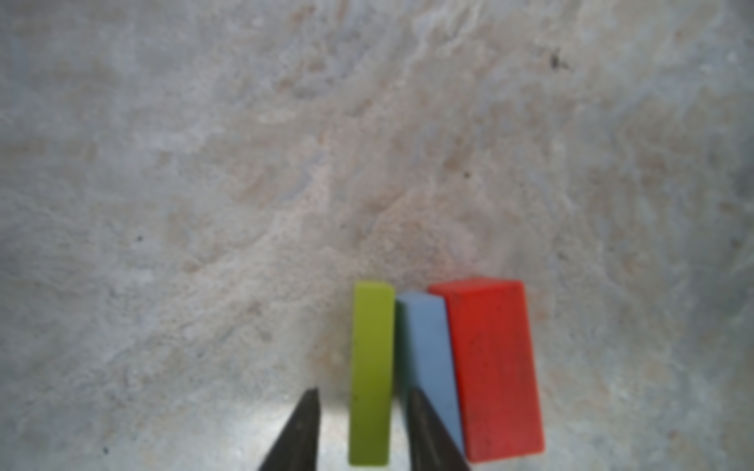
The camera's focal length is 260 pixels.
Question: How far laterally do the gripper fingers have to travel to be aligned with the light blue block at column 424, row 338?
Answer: For the light blue block at column 424, row 338: 2.4 cm right.

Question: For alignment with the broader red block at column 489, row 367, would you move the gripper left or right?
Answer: Going by the photo, right.

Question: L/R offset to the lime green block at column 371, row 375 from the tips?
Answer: Probably 0.4 cm right.

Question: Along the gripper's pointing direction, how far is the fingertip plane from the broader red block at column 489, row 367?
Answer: 0.8 cm along the approach axis.

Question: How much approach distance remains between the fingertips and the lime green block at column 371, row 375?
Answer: Estimated 0.5 cm.

